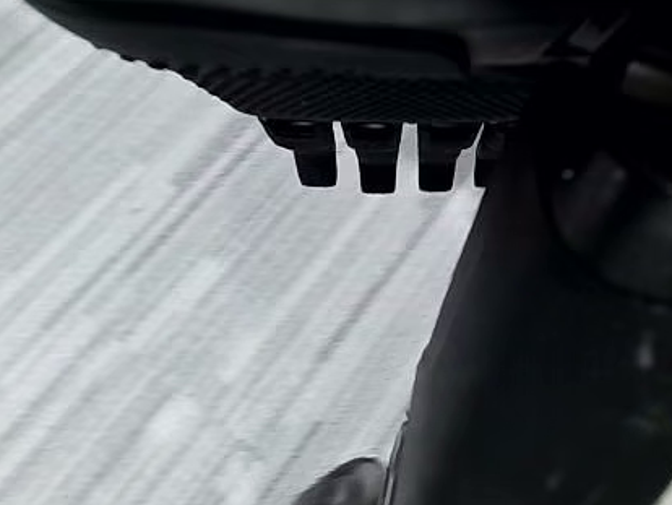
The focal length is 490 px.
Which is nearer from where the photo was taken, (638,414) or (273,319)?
(638,414)

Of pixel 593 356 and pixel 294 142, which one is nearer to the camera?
pixel 593 356

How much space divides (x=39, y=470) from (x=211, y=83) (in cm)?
70.4

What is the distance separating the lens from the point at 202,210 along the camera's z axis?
733mm

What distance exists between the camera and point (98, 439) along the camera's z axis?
24.94 inches

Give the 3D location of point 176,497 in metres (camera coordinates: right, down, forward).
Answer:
(-0.176, 0.277, 0.590)

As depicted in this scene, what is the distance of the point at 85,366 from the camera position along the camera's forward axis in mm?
674

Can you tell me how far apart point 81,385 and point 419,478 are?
68.6cm

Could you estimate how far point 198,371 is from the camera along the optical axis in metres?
0.64

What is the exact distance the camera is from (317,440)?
0.58 metres

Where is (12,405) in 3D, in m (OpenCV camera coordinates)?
(-0.395, 0.189, 0.672)

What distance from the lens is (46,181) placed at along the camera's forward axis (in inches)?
31.63

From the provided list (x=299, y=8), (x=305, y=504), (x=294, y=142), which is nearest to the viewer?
(x=299, y=8)

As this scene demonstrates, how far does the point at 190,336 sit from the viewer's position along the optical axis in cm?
66.1

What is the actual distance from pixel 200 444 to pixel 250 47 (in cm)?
62.0

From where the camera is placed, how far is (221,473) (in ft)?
1.93

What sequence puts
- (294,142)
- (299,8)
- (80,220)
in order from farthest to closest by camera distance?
(80,220) > (294,142) > (299,8)

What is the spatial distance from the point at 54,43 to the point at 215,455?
765 mm

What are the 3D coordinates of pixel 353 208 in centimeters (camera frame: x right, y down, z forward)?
(2.6, -6.0, 68.8)

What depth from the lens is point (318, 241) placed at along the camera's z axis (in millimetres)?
678

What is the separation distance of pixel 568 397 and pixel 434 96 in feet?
0.14

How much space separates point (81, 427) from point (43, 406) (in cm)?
6.2
